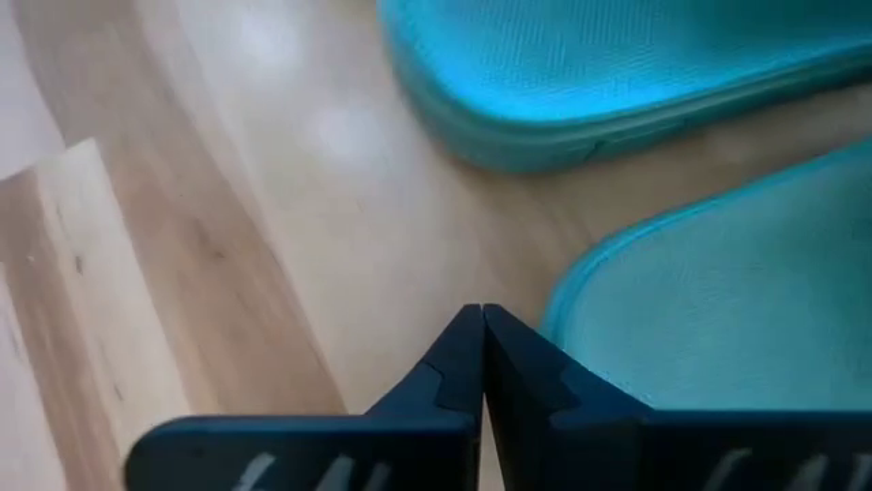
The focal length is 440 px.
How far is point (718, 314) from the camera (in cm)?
11.9
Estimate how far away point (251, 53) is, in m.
0.147
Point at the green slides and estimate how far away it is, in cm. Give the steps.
Pixel: (654, 82)
Endpoints: (402, 85), (838, 85)
Size in the image = 838 - 402 = 436 px
Actual size ≈ 13.0 cm
Depth = focal length · actual size / size in the image = 440 · 13.0 / 436 = 13.1 cm
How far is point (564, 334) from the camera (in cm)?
12.0
